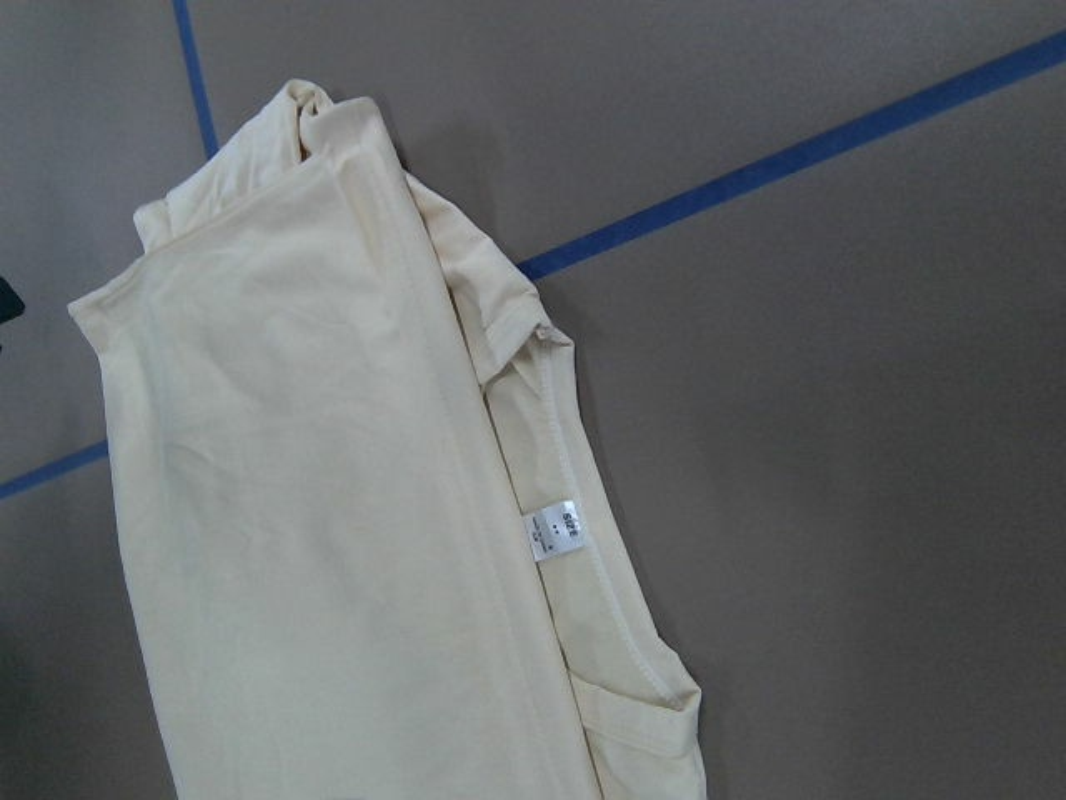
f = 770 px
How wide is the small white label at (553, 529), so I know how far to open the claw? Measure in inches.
About 0.9 inches
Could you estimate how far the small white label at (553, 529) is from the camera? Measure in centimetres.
About 33.2 centimetres
